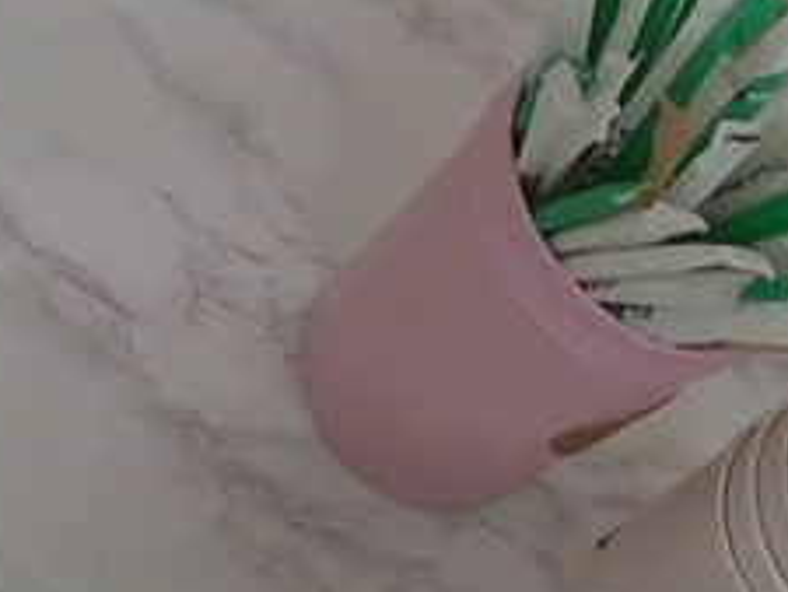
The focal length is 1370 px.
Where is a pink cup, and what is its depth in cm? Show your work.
Location: (460, 366)
Edges: (390, 223), (566, 454)
Size in the image = √((566 - 390)² + (454 - 223)²) = 290 px
Real size ≈ 9.5 cm
Distance from the camera = focal length · real size / size in the image = 1370 · 9.5 / 290 = 44.9 cm
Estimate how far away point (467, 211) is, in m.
0.403
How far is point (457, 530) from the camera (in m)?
0.508
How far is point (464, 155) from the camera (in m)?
0.411
